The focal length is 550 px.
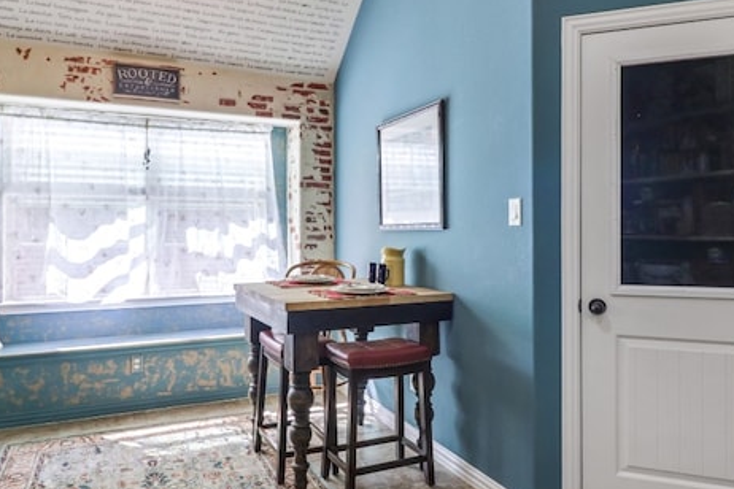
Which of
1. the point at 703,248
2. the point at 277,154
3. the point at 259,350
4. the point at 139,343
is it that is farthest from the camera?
the point at 277,154

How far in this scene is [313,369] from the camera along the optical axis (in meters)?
2.46

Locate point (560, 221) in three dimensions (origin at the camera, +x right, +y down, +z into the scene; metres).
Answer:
(0.76, -0.09, 2.17)

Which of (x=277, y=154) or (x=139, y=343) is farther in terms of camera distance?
(x=277, y=154)

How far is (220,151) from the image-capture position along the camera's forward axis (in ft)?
14.5

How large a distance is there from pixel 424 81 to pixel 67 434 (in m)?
2.95

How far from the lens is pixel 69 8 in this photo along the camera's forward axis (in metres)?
3.45

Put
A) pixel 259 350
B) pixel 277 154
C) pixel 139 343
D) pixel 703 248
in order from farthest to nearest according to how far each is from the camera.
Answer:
pixel 277 154 → pixel 139 343 → pixel 259 350 → pixel 703 248

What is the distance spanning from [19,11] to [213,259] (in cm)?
205

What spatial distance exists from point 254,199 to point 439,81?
2123 mm

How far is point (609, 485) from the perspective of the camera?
2135mm

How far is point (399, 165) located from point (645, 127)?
4.89 feet

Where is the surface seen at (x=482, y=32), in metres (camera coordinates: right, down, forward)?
(0.53, -0.98, 2.54)

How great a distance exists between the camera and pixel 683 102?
6.67ft

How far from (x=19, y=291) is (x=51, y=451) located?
137cm

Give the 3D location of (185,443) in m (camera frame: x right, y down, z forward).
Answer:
(-1.03, 1.13, 3.14)

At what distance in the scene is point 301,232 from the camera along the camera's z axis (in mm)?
4355

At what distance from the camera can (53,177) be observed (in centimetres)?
397

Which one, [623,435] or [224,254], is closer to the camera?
[623,435]

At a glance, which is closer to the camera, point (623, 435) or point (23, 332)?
point (623, 435)

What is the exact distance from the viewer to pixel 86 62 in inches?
147

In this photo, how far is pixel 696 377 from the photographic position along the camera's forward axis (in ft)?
6.63

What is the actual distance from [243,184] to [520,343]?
9.45ft
